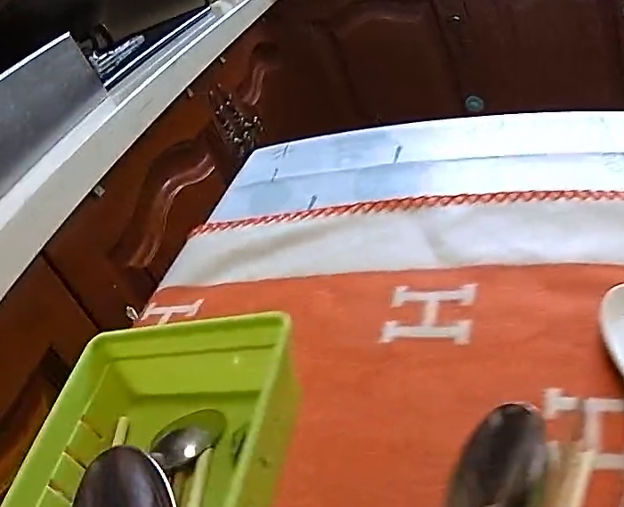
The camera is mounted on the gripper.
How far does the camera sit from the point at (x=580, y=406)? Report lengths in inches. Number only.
8.4

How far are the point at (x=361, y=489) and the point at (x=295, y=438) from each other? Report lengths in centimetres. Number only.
4.5

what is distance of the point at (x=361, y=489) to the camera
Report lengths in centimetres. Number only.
21.3

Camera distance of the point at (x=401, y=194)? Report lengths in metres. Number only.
0.393

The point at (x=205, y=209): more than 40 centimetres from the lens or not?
yes

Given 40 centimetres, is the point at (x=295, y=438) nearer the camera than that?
yes

